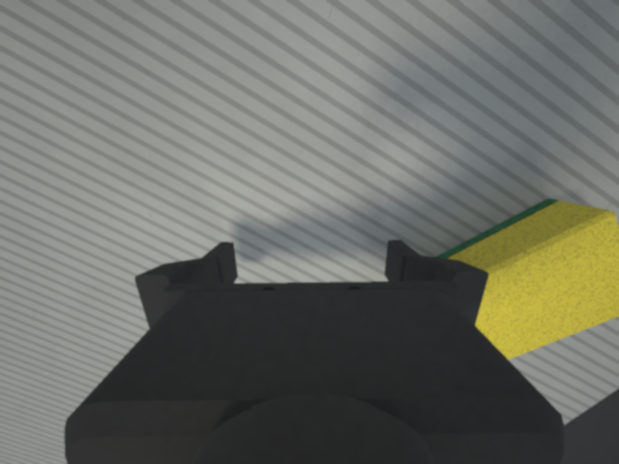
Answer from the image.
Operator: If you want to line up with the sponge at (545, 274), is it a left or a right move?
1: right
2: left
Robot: 1
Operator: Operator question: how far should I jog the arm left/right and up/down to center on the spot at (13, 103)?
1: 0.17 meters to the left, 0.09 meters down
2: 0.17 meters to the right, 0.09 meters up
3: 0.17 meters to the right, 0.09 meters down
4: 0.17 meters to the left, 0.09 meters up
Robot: 4
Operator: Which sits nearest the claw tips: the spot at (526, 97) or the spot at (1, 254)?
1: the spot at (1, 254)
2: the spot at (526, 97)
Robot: 2
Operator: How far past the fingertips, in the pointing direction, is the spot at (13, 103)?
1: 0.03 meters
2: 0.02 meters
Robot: 2
